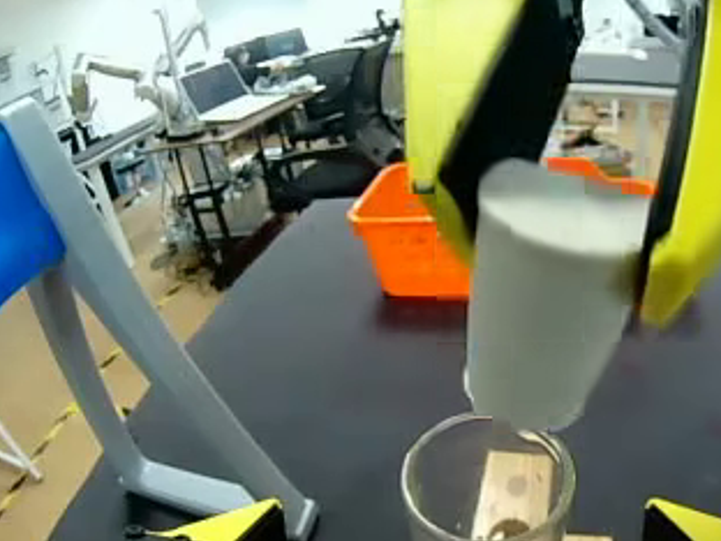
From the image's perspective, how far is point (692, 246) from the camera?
6.1 centimetres

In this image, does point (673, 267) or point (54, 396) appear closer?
point (673, 267)

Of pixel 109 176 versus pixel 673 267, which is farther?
pixel 109 176

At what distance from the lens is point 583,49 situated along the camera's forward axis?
222.0cm

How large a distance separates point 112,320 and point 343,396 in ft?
0.686

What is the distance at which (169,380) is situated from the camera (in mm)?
216

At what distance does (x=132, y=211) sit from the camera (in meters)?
3.953

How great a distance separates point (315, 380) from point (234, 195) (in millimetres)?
2255

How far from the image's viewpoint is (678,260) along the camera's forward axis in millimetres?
62

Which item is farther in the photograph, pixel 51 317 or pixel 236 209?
pixel 236 209

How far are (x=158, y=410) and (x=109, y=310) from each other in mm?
239

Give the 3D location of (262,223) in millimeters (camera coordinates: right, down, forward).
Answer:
(-534, -259, 2613)

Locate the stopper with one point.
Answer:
(551, 290)

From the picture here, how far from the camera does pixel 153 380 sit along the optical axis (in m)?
0.217

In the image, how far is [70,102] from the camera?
239.4 centimetres

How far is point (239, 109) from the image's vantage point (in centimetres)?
204.5

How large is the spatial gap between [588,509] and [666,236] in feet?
0.784

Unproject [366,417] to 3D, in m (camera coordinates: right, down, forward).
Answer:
(0.002, 0.105, 0.344)
